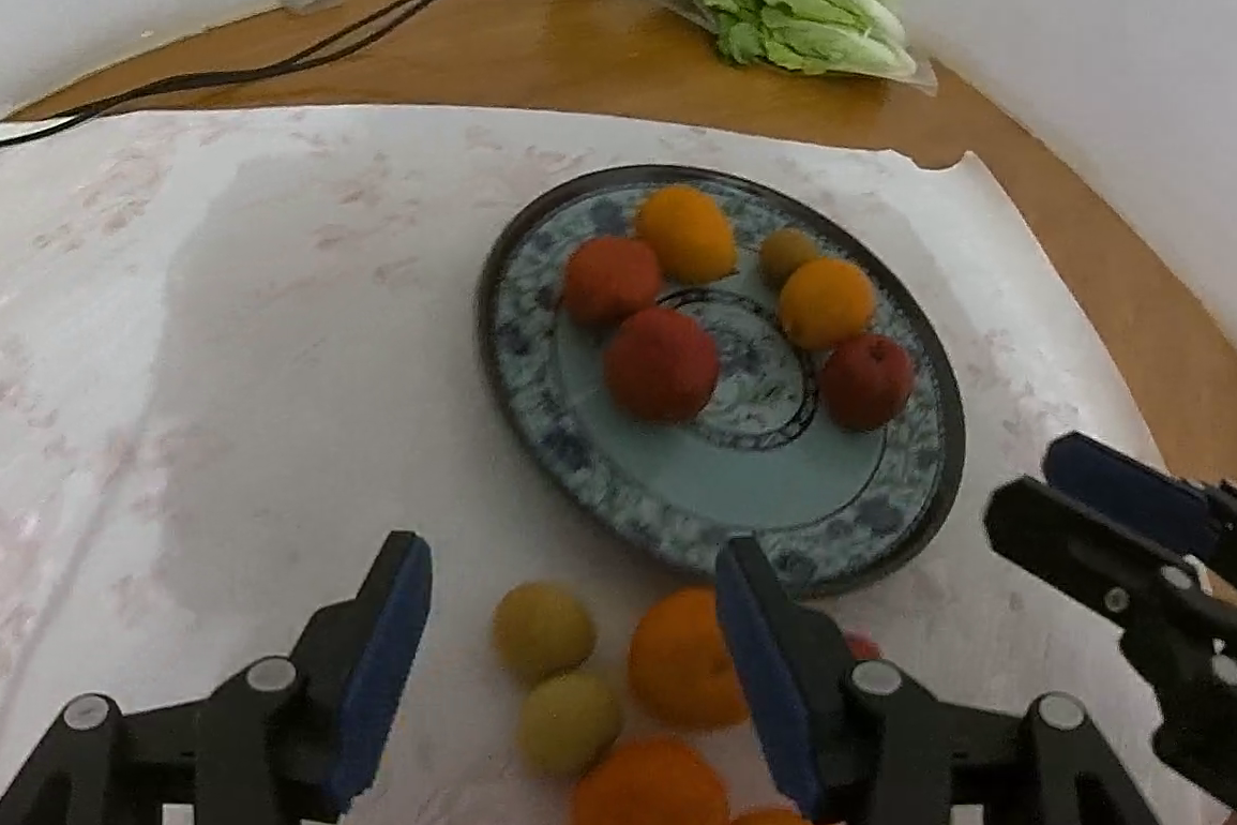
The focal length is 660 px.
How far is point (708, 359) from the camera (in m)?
0.186
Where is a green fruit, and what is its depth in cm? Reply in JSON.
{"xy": [569, 723], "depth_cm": 13.0}
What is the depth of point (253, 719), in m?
0.065
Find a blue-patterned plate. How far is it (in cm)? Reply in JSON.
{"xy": [842, 506], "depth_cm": 19.3}
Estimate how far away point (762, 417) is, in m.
0.210
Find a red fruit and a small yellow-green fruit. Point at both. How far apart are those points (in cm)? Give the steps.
Red fruit: at (658, 360), depth: about 18.2 cm
Small yellow-green fruit: at (544, 631), depth: about 14.3 cm
Offset in the image plane: about 7.0 cm
Depth offset = 18.2 - 14.3 = 3.9 cm
Straight-line distance = sqrt(offset in the image plane^2 + depth offset^2) = sqrt(7.0^2 + 3.9^2) = 8.0 cm
